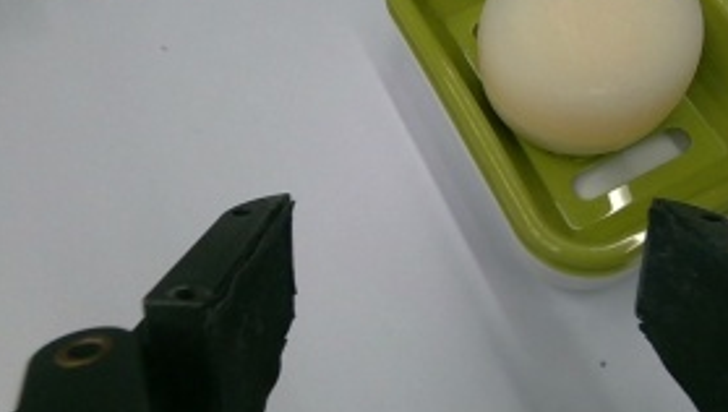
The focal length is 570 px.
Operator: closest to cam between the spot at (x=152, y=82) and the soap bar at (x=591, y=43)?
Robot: the soap bar at (x=591, y=43)
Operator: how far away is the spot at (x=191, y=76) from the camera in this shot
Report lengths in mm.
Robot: around 242 millimetres
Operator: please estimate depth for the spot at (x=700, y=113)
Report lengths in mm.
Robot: around 180 millimetres
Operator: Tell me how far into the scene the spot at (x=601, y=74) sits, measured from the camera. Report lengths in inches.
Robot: around 6.1 inches
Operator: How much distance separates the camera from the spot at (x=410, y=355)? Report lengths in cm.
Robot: around 18.4 centimetres
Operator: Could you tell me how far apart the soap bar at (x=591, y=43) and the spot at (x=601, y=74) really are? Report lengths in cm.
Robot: around 1.0 centimetres
